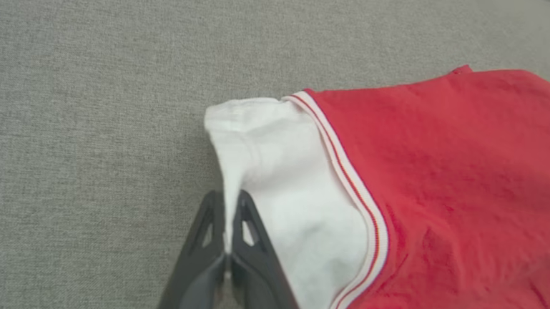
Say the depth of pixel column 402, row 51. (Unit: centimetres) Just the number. 31.8
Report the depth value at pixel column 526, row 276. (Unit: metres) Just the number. 0.251
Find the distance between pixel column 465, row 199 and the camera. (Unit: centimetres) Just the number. 23.8
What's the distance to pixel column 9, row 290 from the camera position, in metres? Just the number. 0.137
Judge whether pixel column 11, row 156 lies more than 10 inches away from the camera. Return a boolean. false
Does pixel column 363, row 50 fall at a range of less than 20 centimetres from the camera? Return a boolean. false
